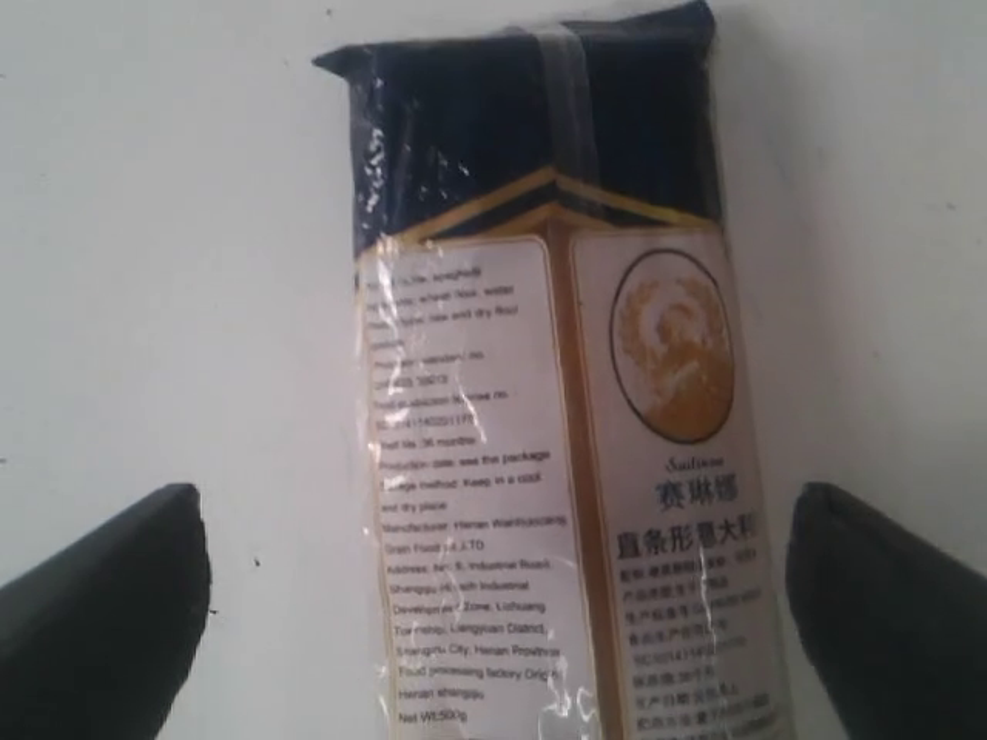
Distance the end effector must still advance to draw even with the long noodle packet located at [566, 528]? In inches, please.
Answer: 1.3 inches along the approach axis.
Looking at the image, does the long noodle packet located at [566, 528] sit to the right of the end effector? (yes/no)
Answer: yes
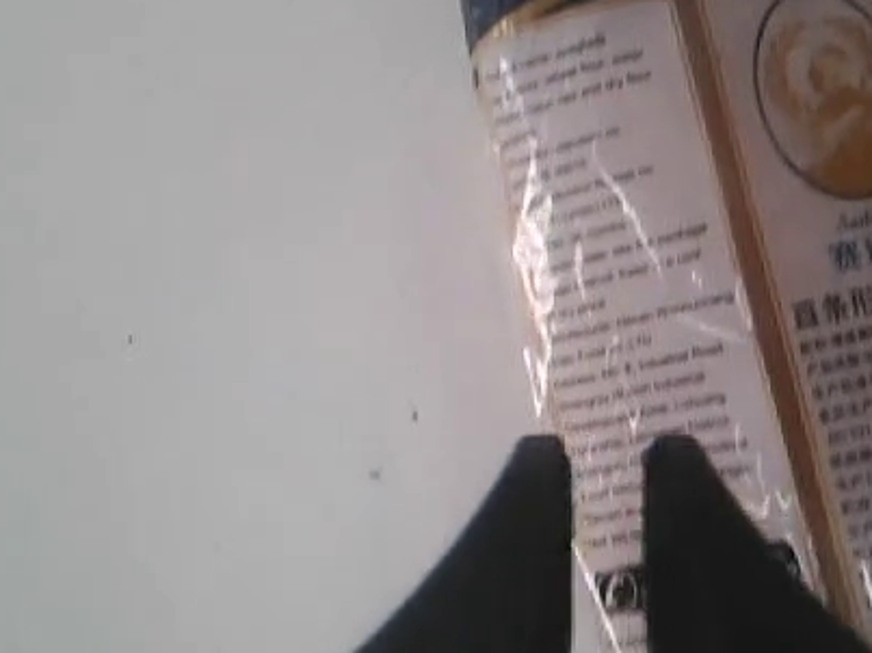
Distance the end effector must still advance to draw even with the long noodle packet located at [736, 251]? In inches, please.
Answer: 3.5 inches along the approach axis.
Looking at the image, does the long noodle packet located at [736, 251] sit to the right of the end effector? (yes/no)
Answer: yes
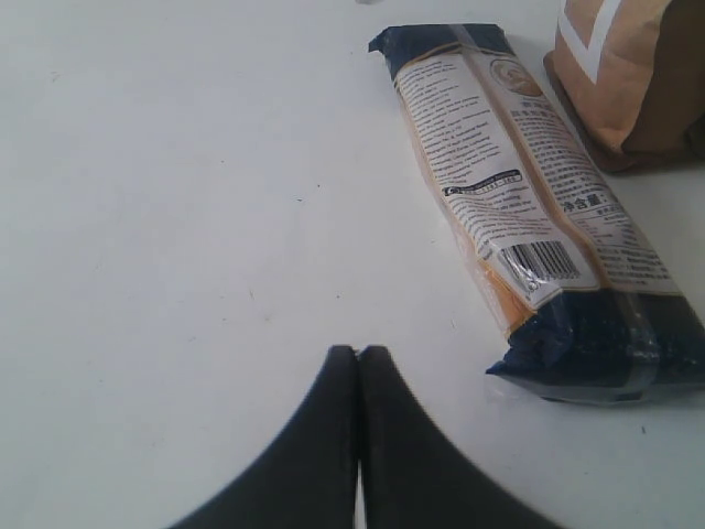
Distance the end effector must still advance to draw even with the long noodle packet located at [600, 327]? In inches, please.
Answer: 3.2 inches along the approach axis.
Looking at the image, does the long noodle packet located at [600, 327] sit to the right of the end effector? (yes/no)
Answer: yes
